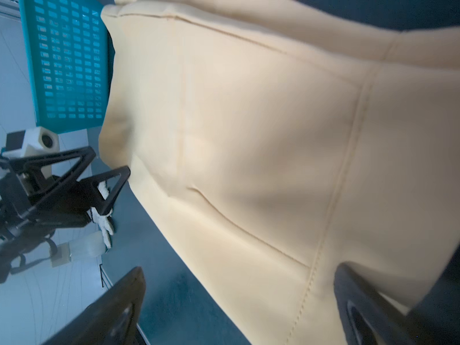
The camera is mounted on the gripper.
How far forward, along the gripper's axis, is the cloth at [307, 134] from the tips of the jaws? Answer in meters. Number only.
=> 0.029
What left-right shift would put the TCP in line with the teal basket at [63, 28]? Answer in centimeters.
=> left: 25.9
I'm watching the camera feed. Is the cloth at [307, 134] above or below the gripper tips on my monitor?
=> above
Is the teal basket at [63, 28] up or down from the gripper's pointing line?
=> up
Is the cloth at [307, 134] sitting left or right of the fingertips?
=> right
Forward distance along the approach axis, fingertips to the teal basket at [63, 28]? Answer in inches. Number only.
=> 11.3
